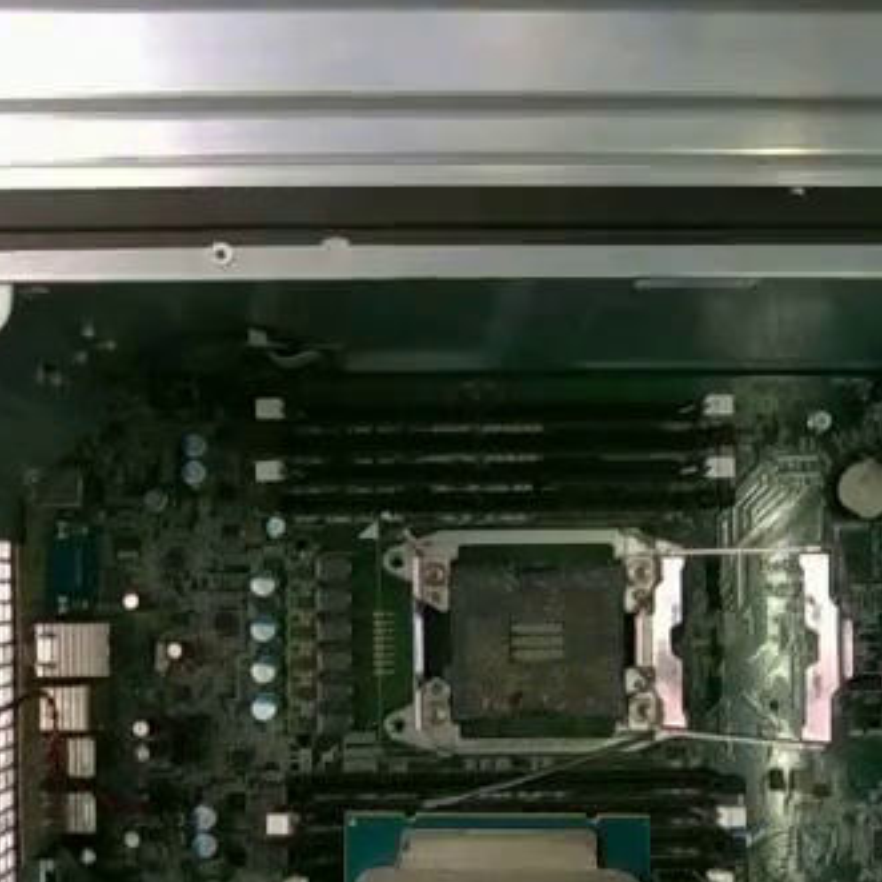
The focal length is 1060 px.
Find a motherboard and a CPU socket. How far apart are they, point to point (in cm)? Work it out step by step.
Motherboard: pixel (339, 595), depth ≈ 35.6 cm
CPU socket: pixel (547, 627), depth ≈ 36.0 cm
Difference in the image plane ≈ 7.1 cm
Depth difference = 36.0 − 35.6 = 0.4 cm
Total distance = √(difference in the image plane² + depth difference²) = √(7.1² + 0.4²) = 7.1 cm
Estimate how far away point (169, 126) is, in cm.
37.9
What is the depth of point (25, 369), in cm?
25.6
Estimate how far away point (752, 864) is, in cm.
36.2
